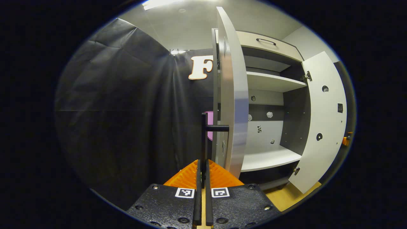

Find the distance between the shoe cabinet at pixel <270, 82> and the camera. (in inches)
15.3 inches.
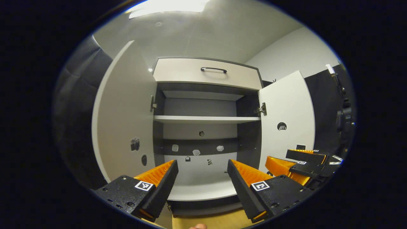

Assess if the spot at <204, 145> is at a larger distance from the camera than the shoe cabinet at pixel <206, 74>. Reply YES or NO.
YES.
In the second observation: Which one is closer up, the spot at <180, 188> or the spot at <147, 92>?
The spot at <147, 92>.
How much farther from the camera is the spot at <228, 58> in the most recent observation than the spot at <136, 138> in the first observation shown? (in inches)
62.0 inches.
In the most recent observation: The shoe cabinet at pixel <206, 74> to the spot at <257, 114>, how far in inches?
12.3 inches.
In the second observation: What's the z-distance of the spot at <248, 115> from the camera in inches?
20.7 inches.
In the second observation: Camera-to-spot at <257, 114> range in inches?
17.5 inches.
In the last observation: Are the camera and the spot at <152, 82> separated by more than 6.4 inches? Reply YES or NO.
YES.
